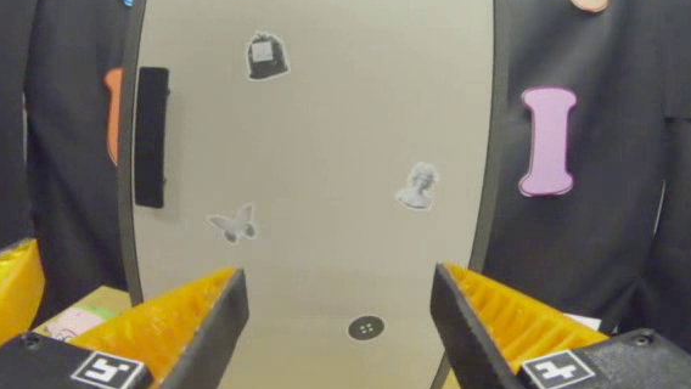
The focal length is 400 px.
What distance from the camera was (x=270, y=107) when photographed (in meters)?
0.290

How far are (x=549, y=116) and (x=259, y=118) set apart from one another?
76.8cm

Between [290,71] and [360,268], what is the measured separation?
195mm

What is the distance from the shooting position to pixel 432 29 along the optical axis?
0.282 metres

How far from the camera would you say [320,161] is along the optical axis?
0.307m

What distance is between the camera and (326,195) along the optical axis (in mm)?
316

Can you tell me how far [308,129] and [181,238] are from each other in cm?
15.3

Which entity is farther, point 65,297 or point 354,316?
point 65,297

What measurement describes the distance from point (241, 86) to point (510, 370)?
0.274 metres

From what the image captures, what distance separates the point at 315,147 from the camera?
0.996ft

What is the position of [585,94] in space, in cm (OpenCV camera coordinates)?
(59.0, -24.5, 80.0)

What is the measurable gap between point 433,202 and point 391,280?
87 millimetres

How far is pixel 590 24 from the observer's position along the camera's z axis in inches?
29.64

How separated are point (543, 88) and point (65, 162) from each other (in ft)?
4.110

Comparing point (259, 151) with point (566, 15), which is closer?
point (259, 151)

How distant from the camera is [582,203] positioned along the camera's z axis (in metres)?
0.880

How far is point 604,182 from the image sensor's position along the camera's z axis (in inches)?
34.12

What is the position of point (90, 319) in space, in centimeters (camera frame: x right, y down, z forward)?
(-47.0, 29.8, 60.2)

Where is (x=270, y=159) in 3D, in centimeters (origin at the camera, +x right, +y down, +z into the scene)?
(-5.9, -3.0, 30.3)

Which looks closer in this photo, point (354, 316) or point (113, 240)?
point (354, 316)

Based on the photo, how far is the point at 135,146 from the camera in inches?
11.43
